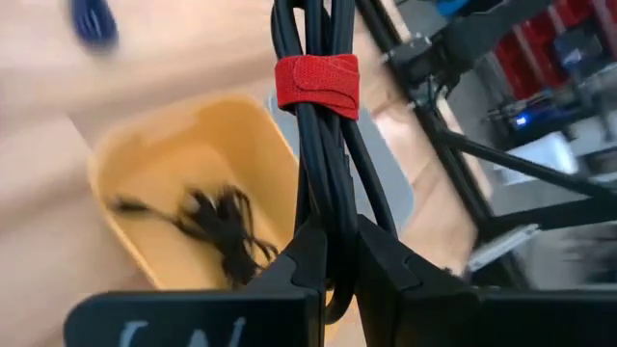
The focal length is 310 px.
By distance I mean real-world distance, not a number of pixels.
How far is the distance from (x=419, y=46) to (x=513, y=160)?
0.278 metres

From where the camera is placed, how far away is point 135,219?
0.255 meters

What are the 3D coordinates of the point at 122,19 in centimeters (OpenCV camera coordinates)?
(-18.7, -15.6, 30.7)

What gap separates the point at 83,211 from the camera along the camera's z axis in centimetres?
23.8

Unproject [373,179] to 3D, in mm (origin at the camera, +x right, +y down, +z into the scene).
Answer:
(22, 1, 109)

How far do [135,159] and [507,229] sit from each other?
0.676 m

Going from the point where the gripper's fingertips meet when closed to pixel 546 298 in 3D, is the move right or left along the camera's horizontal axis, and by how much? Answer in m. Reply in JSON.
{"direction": "right", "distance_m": 0.017}

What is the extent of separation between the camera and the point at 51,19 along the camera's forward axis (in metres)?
0.266

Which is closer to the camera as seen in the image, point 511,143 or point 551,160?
point 551,160

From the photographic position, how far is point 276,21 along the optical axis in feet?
0.335

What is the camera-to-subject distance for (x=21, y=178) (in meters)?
0.221

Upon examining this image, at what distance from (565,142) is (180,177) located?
4.217 metres

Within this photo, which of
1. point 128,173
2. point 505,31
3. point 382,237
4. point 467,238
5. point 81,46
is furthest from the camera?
point 467,238

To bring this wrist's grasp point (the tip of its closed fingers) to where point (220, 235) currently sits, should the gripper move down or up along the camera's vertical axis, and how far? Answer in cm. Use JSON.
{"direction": "down", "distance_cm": 3.4}

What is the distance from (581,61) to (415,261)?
433.2 cm

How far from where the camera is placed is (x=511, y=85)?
3.633 metres

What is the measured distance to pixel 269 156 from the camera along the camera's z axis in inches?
11.26

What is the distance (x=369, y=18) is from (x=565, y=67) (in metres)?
3.748

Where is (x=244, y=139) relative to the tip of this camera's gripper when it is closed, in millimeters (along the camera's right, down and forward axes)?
(-71, -53, 177)

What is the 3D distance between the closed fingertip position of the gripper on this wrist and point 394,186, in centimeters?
29.4

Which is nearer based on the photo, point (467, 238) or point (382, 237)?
point (382, 237)

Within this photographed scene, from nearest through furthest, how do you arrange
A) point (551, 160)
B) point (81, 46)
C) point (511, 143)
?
point (81, 46) < point (551, 160) < point (511, 143)

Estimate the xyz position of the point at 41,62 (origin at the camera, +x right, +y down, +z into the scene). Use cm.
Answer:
(-21.9, -9.3, 25.1)

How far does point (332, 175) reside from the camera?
3.70 inches

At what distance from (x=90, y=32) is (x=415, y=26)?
329.9 centimetres

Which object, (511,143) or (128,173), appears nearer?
(128,173)

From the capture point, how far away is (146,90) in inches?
11.79
